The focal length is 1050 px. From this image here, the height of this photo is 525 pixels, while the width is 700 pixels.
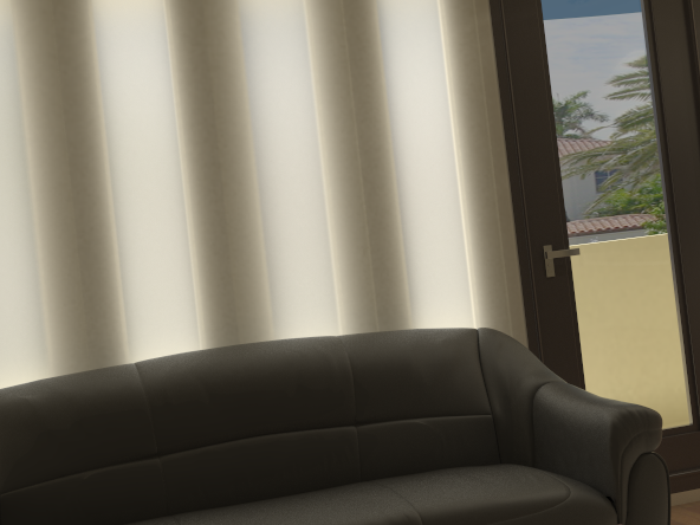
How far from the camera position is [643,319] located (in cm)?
451

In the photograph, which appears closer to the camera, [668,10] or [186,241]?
[186,241]

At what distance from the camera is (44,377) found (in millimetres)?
3719

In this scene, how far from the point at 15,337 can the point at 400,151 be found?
161 cm

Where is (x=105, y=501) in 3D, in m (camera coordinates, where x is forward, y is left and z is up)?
(3.33, 0.77, -0.76)

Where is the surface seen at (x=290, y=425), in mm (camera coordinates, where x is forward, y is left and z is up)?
(3543, 202, -546)

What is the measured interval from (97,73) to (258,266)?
0.92 metres

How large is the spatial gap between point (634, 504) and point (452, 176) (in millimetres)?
1508

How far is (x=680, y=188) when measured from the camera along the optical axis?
4.54m

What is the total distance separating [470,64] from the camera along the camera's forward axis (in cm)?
422

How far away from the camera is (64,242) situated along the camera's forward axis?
375 centimetres

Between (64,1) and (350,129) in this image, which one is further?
(350,129)

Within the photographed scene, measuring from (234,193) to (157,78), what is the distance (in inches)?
20.1

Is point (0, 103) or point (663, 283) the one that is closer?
point (0, 103)

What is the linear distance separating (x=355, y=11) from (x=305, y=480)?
1.81 metres

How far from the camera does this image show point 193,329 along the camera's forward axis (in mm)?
3877

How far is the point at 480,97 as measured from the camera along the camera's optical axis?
13.9 feet

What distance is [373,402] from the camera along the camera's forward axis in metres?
3.63

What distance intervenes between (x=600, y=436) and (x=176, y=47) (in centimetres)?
204

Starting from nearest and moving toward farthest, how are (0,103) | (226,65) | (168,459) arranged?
(168,459) → (0,103) → (226,65)

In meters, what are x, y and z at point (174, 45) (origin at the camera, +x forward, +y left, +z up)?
(3.87, 0.66, 0.81)

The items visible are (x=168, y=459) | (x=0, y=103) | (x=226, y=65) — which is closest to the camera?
(x=168, y=459)

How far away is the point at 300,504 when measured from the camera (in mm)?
3205
